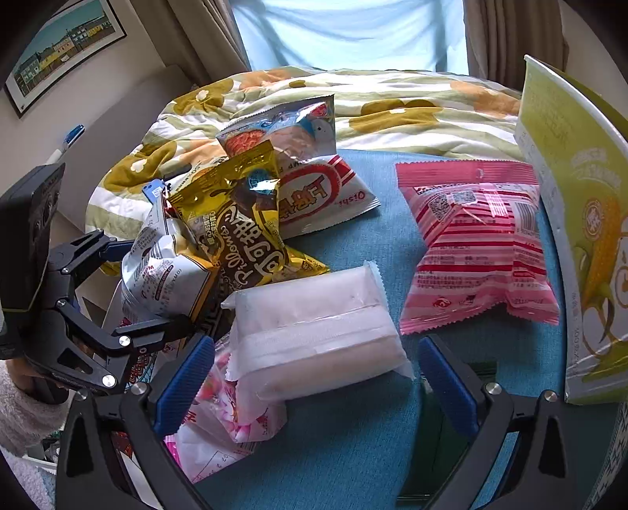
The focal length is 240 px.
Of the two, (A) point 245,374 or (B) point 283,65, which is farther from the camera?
(B) point 283,65

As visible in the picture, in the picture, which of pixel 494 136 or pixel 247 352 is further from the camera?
pixel 494 136

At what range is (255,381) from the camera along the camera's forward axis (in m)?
0.103

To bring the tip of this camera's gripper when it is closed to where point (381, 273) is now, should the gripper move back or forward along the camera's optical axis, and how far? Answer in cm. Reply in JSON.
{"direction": "forward", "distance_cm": 3.9}

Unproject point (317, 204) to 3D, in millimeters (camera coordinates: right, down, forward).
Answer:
(2, -49, 183)

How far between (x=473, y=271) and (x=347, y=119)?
66.5 centimetres

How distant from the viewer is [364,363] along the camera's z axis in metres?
0.104

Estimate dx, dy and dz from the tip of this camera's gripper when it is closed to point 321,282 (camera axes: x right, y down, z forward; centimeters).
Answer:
(0.3, -2.8, 0.3)

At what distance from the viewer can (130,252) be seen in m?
0.143

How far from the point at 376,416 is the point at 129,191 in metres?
0.967

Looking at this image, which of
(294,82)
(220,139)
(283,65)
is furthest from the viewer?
(283,65)

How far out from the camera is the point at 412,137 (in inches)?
18.76

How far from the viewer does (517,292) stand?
0.102m

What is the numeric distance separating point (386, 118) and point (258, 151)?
58.4 centimetres

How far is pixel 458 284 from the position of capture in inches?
4.56

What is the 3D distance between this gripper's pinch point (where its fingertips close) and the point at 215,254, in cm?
7.3

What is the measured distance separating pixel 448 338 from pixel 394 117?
0.623 meters

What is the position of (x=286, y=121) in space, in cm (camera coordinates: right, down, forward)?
(-2.3, -12.0, 16.9)

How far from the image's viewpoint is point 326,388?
10.4 centimetres

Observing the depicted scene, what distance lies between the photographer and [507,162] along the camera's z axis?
125mm

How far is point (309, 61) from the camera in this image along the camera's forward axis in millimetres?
1018

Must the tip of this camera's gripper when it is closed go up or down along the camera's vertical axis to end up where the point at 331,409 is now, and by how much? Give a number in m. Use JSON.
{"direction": "down", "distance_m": 0.052}

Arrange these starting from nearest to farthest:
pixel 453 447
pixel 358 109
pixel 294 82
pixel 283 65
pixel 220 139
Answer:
1. pixel 453 447
2. pixel 220 139
3. pixel 358 109
4. pixel 294 82
5. pixel 283 65

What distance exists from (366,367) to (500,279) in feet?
0.289

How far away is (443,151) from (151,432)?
60.3 centimetres

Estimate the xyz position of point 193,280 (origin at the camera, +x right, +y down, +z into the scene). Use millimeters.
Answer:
(-64, 7, 115)
